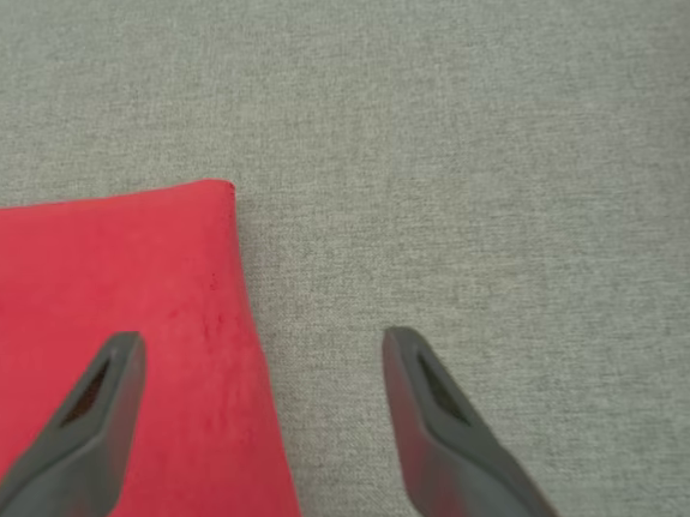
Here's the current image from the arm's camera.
What's the camera-distance offset of point (91,23) beyond point (286,512)? Report lengths in centimetres. A rough figure will do. Return JSON.

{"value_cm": 13}

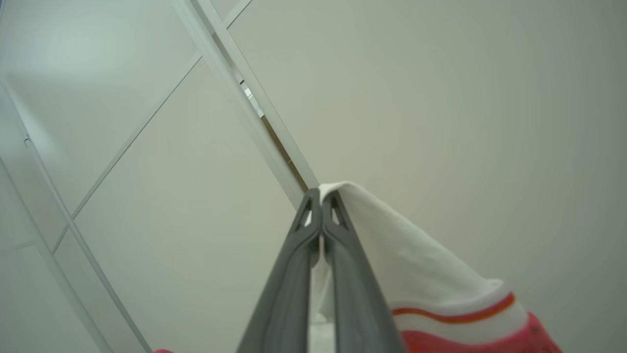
What's the camera-distance offset of point (300,84) beyond point (520,163)? Report lengths in centimetres. A rough figure will do. Return JSON.

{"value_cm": 11}

